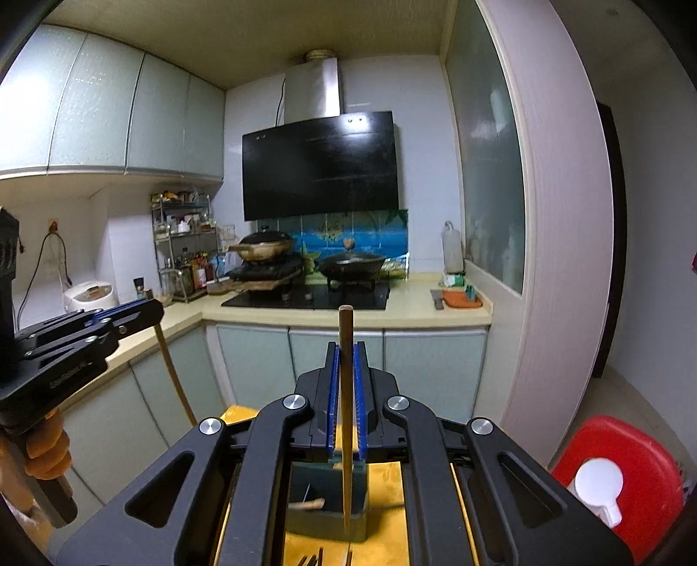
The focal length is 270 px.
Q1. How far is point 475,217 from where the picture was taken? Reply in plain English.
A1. The distance between the lens and point 475,217 is 42.6 inches.

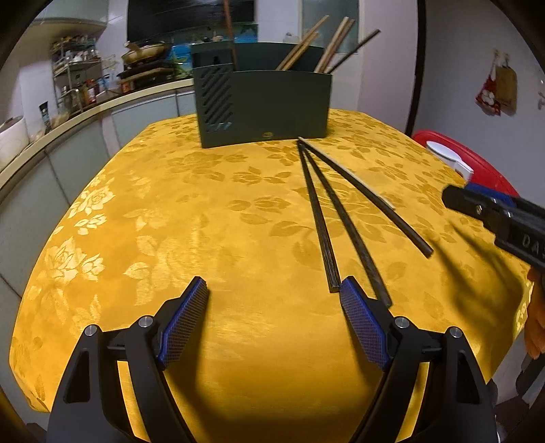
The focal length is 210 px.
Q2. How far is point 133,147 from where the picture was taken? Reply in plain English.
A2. The distance between the lens and point 133,147 is 13.3 inches.

